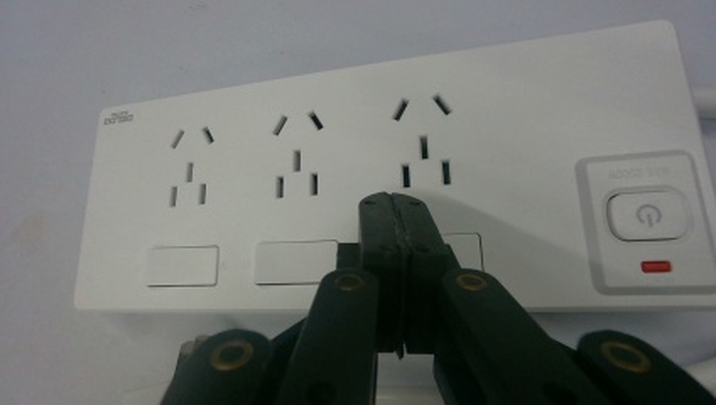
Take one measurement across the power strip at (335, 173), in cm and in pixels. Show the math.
Real size ≈ 21.2 cm
Endpoints: (92, 180), (704, 163)
Apparent size = √((704 - 92)² + (180 - 163)²) = 612 px
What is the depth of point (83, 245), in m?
0.146
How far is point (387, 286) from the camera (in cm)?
7.7
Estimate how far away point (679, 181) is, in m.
0.099
